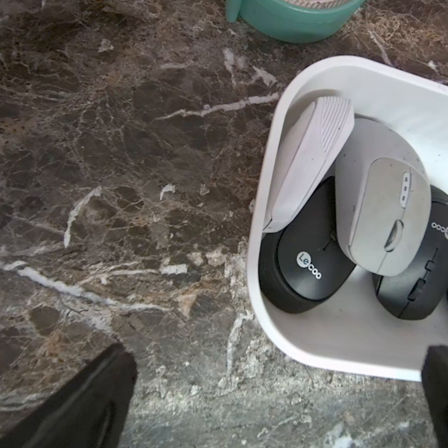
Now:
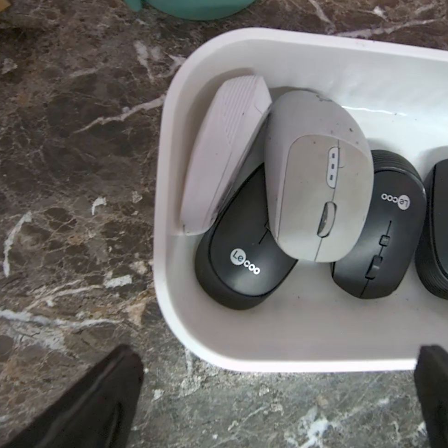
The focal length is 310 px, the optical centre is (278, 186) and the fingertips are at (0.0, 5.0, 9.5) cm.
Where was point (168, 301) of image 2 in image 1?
[256, 287]
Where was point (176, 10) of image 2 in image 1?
[268, 28]
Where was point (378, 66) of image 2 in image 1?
[445, 109]
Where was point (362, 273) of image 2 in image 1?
[405, 294]
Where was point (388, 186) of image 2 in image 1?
[438, 217]
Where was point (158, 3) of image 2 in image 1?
[253, 19]
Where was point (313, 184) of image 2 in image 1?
[388, 201]
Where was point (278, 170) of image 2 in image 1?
[356, 184]
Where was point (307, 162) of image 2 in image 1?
[384, 181]
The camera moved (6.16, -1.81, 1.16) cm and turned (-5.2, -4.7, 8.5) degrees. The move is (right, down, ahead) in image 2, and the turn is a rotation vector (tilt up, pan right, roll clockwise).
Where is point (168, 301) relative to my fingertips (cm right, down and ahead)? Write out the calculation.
Match in image 1: (256, 287)
Lens distortion: small
Corrected for the turn = (256, 287) rotated by (5.2, 4.7, -8.5) degrees = (294, 257)
Shift in x = 294 - 168 = 126 px
Pixels from centre = 294 - 278 = 16 px
Depth = (focal length * move right - pixels from centre * move ahead) / shift = (310 * 6.16 - 16 * 1.16) / 126 = (1909.6 - 18.56) / 126 = 1891.04 / 126 = 15.0 cm
Right of the camera ≈ -5.3 cm
Down from the camera ≈ 5.2 cm
Offset = (right, down, depth) - fingertips = (-5.3, 5.2, 15.0) - (0.0, 5.0, 9.5) = (-5.3, 0.2, 5.5) cm
Is that point where the fingertips would close? no
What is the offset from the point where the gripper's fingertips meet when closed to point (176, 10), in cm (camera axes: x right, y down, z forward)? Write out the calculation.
Match in image 1: (268, 28)
Lens distortion: small
Corrected for the turn = (268, 28) rotated by (5.2, 4.7, -8.5) degrees = (267, -7)
Shift in x = 267 - 176 = 91 px
Pixels from centre = 267 - 278 = -11 px
Depth = (focal length * move right - pixels from centre * move ahead) / shift = (310 * 6.16 - (-11) * 1.16) / 91 = (1909.6 - (-12.76)) / 91 = 1922.36 / 91 = 21.1 cm
Right of the camera ≈ -7.0 cm
Down from the camera ≈ -11.2 cm
Offset = (right, down, depth) - fingertips = (-7.0, -11.2, 21.1) - (0.0, 5.0, 9.5) = (-7.0, -16.2, 11.6) cm
Is that point where the fingertips would close? no
